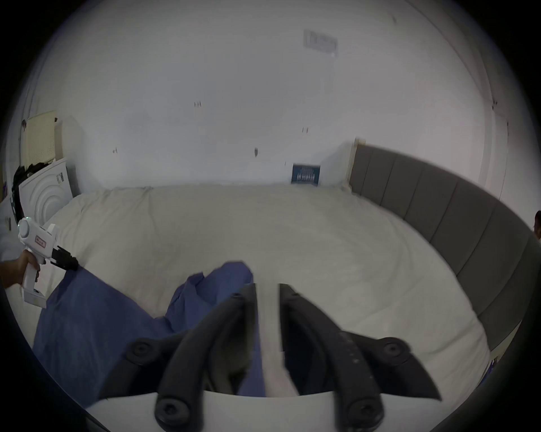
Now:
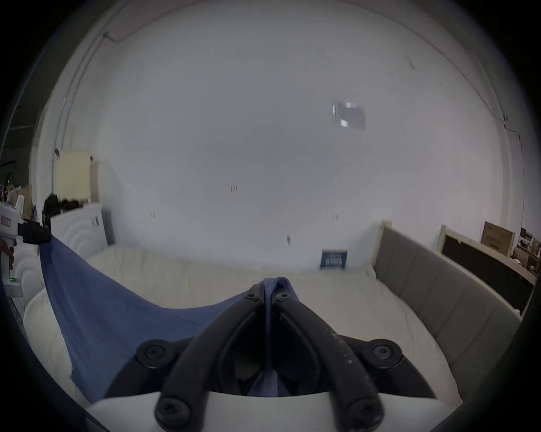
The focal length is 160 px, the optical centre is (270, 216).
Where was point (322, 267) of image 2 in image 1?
[293, 182]
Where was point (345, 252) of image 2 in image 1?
[317, 168]
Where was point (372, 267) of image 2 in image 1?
[347, 183]
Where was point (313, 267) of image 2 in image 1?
[284, 181]
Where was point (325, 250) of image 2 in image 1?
[296, 165]
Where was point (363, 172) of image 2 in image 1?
[335, 89]
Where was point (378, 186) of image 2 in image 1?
[350, 104]
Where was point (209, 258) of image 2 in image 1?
[173, 183]
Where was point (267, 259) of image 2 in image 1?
[234, 176]
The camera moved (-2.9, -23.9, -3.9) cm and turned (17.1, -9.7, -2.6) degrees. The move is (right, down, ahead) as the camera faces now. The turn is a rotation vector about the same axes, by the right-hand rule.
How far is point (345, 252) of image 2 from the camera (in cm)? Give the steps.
In image 1: (317, 168)
Lens distortion: too large to triangulate
Depth by eye ≈ 96.8 cm
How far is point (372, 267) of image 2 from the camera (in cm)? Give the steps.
In image 1: (347, 183)
Lens distortion: too large to triangulate
Depth by eye ≈ 85.9 cm
